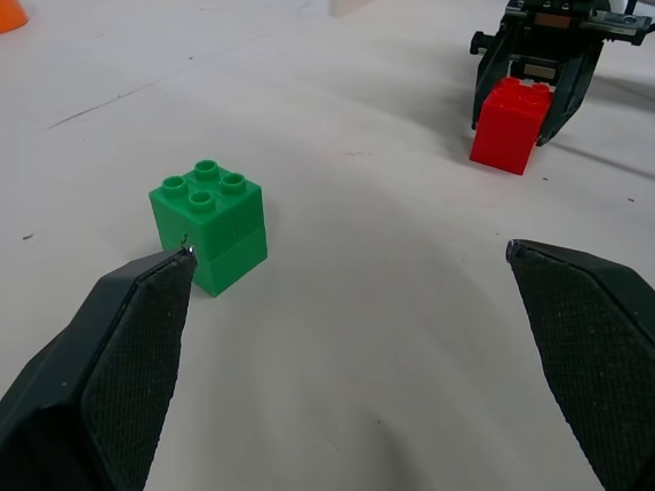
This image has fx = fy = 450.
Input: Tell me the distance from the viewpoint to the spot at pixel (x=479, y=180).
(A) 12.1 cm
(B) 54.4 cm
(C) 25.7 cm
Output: C
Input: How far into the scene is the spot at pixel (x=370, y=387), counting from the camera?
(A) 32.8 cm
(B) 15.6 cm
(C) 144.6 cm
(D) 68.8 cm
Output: B
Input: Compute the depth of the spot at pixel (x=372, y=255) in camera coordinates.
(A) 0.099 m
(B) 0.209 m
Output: B
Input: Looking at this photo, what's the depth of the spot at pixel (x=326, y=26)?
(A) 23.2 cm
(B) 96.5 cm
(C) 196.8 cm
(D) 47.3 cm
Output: D
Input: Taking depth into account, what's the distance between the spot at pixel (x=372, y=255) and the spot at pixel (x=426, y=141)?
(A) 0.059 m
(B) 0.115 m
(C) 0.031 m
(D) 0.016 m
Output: B
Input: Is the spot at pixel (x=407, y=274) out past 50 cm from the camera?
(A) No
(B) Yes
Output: A
